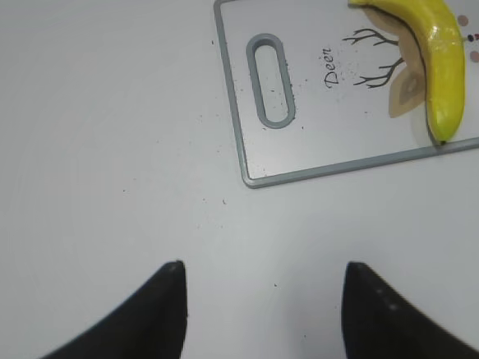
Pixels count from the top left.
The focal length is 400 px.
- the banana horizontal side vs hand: right
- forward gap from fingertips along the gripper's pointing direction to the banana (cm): 32
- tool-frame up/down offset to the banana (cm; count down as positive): -8
